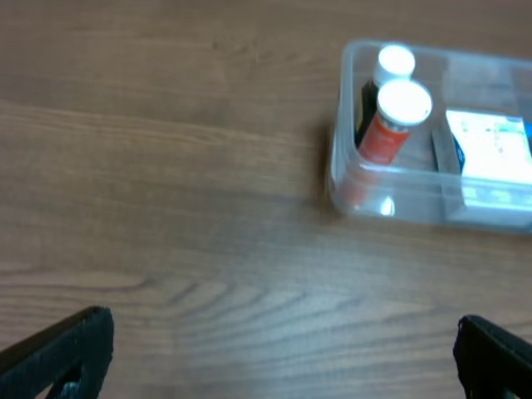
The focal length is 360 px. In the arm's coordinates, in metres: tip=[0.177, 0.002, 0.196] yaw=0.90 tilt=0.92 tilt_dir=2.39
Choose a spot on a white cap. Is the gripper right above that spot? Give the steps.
White cap: at (403, 94)
Going straight down, the gripper lands at: (252, 360)
Gap right in the image ≈ 0.084 m
Gap up in the image ≈ 0.151 m
Image right, in the arm's axes = (cos(yaw), sin(yaw)) = (cos(0.90), sin(0.90)) = (0.622, 0.783)
Image up, in the arm's axes = (-sin(yaw), cos(yaw)) = (-0.783, 0.622)
Move = gap right · image right + gap up · image up = 0.084 · (0.622, 0.783) + 0.151 · (-0.783, 0.622) = (-0.066, 0.160) m
Goal = tip + move = (0.177, 0.002) + (-0.066, 0.160) = (0.111, 0.162) m
Distance to move = √((-0.066)² + 0.160²) = 0.173 m
Lined up (within 0.02 m)? 0.173 ≥ 0.02, so no
